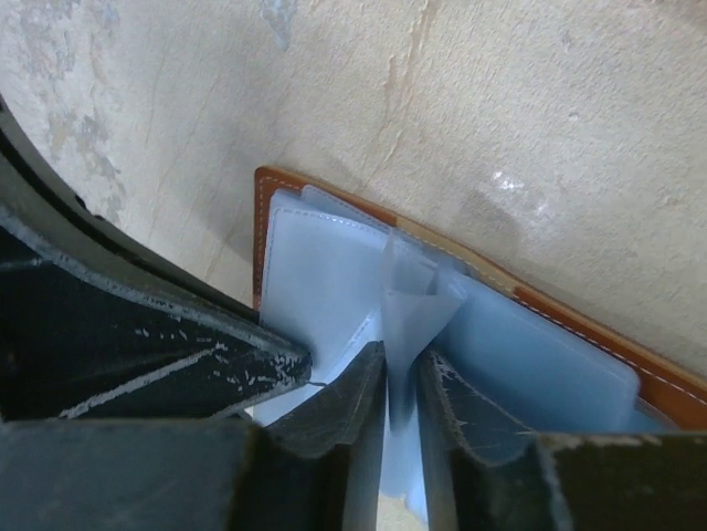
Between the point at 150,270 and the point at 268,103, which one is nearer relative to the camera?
the point at 150,270

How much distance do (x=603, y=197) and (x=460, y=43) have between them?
0.166 ft

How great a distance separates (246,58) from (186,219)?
0.09 metres

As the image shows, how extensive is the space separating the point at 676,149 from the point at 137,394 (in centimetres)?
14.6

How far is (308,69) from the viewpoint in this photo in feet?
0.49

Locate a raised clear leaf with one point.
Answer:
(417, 304)

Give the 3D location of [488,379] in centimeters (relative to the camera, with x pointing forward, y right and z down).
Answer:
(12.2, 3.5, 3.0)

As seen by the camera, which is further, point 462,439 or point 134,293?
point 134,293

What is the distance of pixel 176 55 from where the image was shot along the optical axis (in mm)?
193

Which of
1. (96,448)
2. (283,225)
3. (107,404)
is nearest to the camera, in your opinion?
(96,448)

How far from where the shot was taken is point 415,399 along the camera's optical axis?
0.461 ft

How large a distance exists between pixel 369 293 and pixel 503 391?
0.165 feet

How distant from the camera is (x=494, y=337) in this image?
11.9 cm

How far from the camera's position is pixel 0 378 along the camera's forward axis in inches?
4.55

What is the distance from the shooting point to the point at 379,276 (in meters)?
0.14

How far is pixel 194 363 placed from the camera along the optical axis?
0.14 meters

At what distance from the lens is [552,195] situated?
0.363ft

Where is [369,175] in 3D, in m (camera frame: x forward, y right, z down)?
(0.147, 0.005, -0.027)
